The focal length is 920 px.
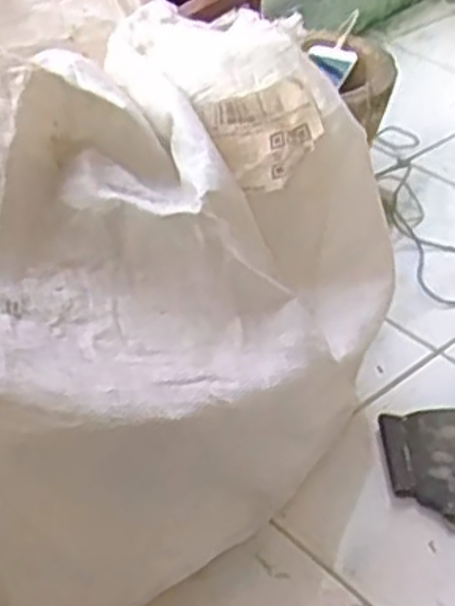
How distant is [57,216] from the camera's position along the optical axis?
2.472 feet

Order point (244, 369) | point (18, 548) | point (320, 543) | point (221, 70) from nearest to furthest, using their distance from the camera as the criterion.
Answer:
point (18, 548) < point (244, 369) < point (320, 543) < point (221, 70)

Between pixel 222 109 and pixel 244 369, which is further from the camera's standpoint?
pixel 222 109

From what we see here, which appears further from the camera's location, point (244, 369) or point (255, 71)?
point (255, 71)

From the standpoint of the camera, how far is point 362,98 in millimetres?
1142

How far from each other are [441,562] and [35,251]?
0.435 m

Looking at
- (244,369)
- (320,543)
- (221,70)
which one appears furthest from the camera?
(221,70)

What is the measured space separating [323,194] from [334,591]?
352mm

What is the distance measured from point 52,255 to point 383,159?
0.701 m

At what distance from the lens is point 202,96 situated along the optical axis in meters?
0.871

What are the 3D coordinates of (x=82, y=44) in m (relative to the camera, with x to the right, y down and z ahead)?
(-0.158, -0.283, 1.045)

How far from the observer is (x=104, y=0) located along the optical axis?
3.523ft

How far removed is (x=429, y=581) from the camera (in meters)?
0.767

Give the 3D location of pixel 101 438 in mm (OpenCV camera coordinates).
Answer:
(-87, 94, 636)

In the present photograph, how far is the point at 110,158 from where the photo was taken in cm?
79.2

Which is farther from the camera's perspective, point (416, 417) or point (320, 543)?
point (416, 417)

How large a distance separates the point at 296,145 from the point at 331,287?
0.425ft

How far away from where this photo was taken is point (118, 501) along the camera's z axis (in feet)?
2.130

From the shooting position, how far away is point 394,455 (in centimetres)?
86.9

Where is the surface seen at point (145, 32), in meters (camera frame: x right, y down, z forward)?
(-0.081, -0.271, 0.951)

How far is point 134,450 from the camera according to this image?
64.8 cm

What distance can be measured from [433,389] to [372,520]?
18.7cm

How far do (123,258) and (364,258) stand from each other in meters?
0.233
